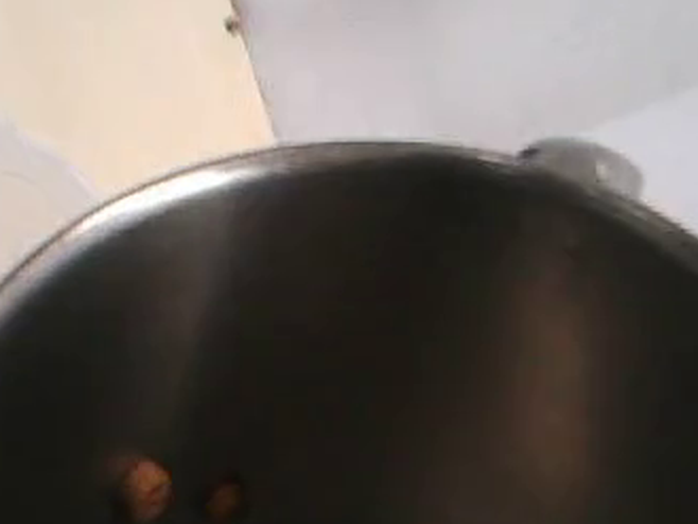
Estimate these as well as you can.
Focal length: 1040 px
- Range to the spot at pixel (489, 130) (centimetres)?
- Looking through the camera, the spot at pixel (489, 130) is about 48.5cm away.
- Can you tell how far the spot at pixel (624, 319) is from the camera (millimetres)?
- Along the camera's viewing axis, the spot at pixel (624, 319) is 106mm out.
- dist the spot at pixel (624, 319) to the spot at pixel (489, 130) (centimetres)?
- A string stretched from the spot at pixel (624, 319) to the spot at pixel (489, 130) would measure 38.6cm.
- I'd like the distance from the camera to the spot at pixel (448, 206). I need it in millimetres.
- Along the camera's viewing axis, the spot at pixel (448, 206) is 110mm out.
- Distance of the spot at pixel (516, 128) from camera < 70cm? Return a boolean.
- true
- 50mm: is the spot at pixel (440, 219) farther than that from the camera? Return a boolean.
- true
